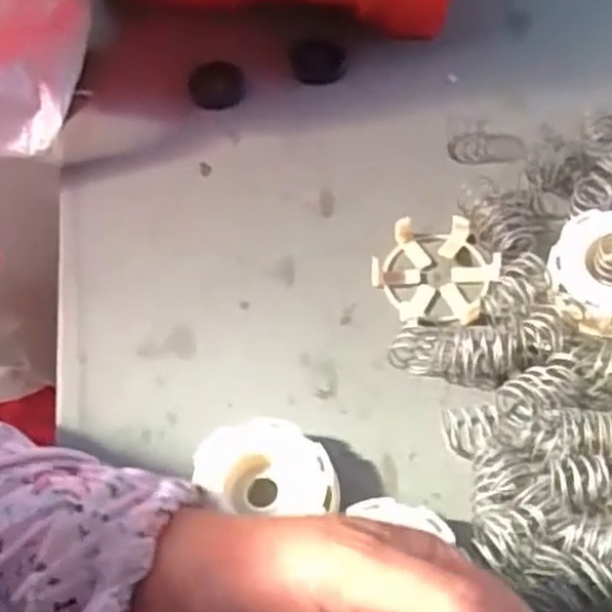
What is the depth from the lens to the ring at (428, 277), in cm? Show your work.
Edge pixels: (371, 270), (501, 270)
Physical span across the line of sight ≈ 6.8 cm
Span in pixels = 501 - 371 = 130 px
Focal length ≈ 810 px
Depth = focal length · physical span / span in pixels = 810 · 6.8 / 130 = 42.4 cm
